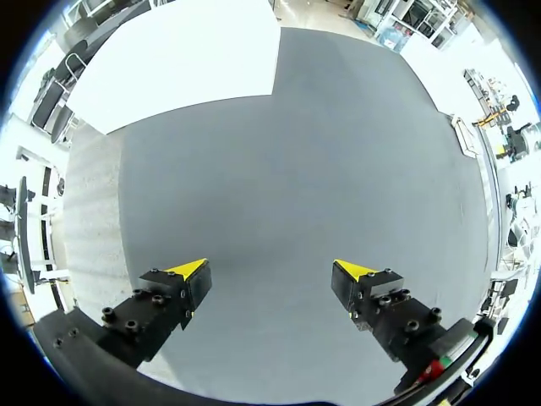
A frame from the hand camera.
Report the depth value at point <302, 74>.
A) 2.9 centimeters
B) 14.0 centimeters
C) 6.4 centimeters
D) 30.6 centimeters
D)
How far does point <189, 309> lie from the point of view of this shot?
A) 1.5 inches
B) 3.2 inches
B)
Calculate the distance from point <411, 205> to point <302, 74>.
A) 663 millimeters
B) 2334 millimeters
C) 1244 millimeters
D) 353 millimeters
D)
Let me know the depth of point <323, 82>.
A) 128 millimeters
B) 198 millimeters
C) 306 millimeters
C)
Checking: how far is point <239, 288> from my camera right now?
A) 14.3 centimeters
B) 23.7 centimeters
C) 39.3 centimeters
B)
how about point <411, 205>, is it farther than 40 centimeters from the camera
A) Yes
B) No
B)
